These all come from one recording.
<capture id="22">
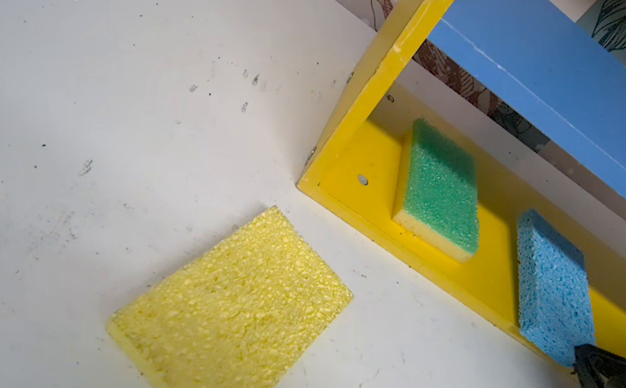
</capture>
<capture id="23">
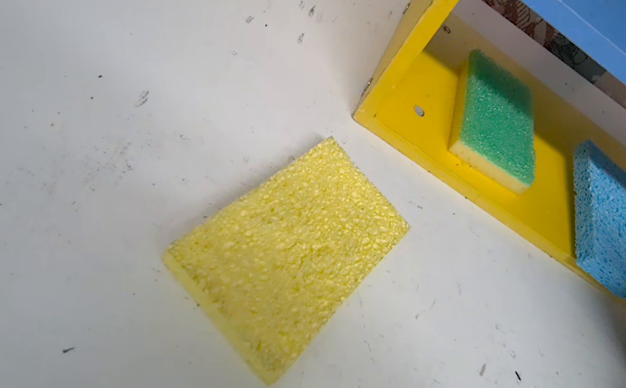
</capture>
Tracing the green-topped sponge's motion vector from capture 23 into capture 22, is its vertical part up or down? down
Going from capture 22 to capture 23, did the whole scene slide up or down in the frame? up
